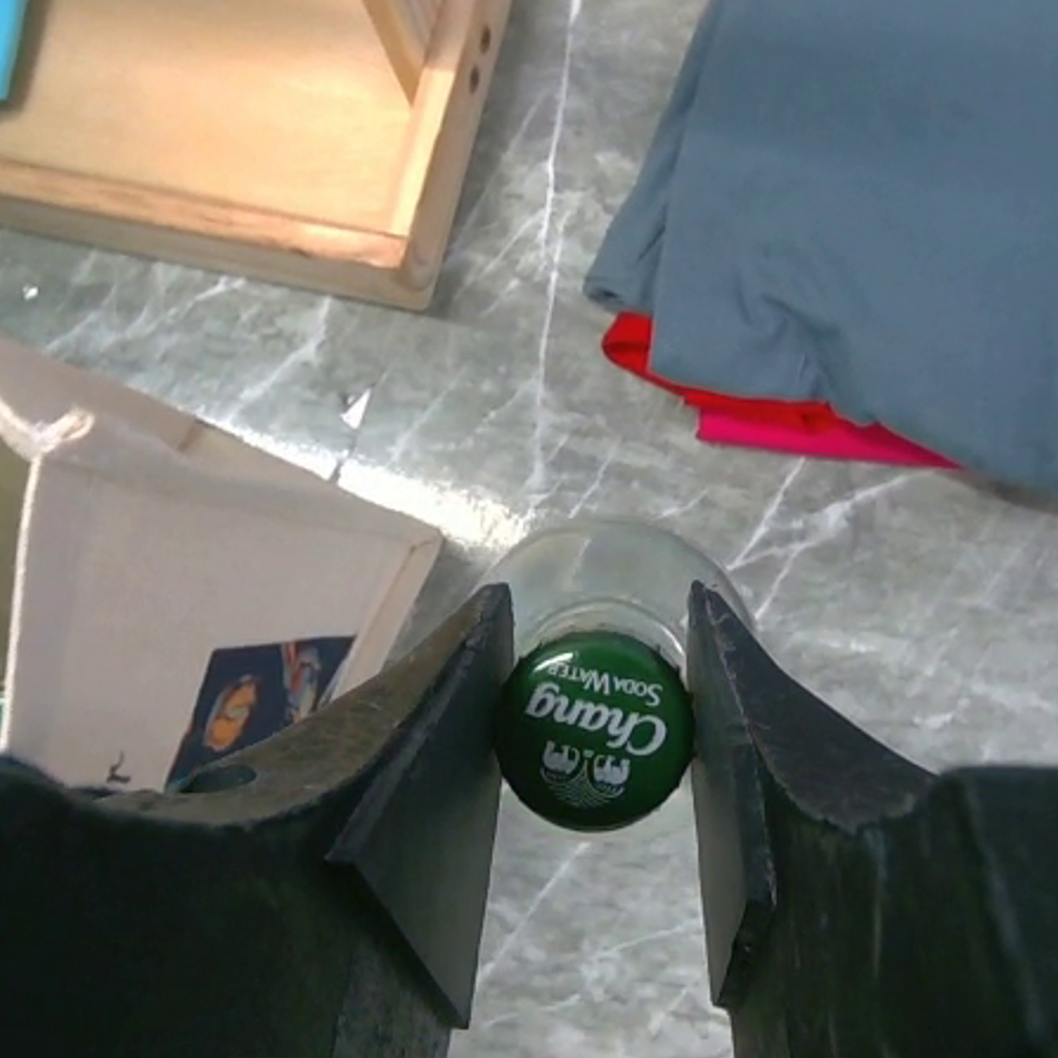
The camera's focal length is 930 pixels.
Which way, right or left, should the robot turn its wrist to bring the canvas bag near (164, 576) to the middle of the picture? left
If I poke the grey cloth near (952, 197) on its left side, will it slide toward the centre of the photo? no
